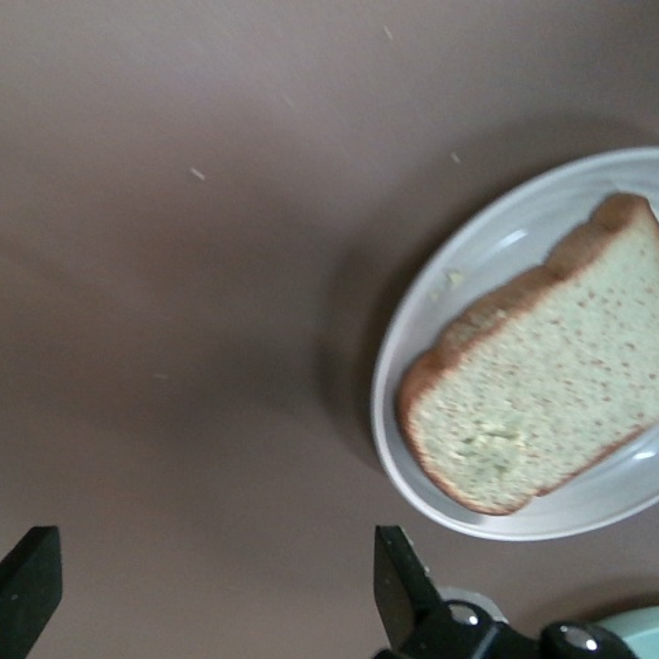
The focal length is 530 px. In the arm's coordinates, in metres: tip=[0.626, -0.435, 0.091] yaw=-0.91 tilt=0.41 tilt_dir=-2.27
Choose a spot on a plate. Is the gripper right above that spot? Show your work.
Plate: pixel (510, 236)
Where the gripper would land: (210, 371)
Offset right in the image ≈ 0.130 m
Offset up in the image ≈ 0.061 m
Image right, in the arm's axes = (cos(yaw), sin(yaw)) = (cos(-0.91), sin(-0.91)) = (0.614, -0.790)
Image up, in the arm's axes = (-sin(yaw), cos(yaw)) = (0.790, 0.614)
Move = offset right · image right + offset up · image up = 0.130 · (0.614, -0.790) + 0.061 · (0.790, 0.614) = (0.128, -0.065) m
Target = tip + move = (0.626, -0.435) + (0.128, -0.065) = (0.754, -0.500) m
Distance to move = √(0.128² + (-0.065)²) = 0.144 m
Lined up (within 0.02 m)? 0.144 ≥ 0.02, so no
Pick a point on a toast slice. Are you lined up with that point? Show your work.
Toast slice: pixel (564, 363)
Where the gripper would land: (210, 371)
Offset right in the image ≈ 0.152 m
Offset up in the image ≈ 0.011 m
Image right, in the arm's axes = (cos(yaw), sin(yaw)) = (cos(-0.91), sin(-0.91)) = (0.614, -0.790)
Image up, in the arm's axes = (-sin(yaw), cos(yaw)) = (0.790, 0.614)
Move = offset right · image right + offset up · image up = 0.152 · (0.614, -0.790) + 0.011 · (0.790, 0.614) = (0.102, -0.113) m
Target = tip + move = (0.626, -0.435) + (0.102, -0.113) = (0.728, -0.548) m
Distance to move = √(0.102² + (-0.113)²) = 0.152 m
Lined up (within 0.02 m)? 0.152 ≥ 0.02, so no
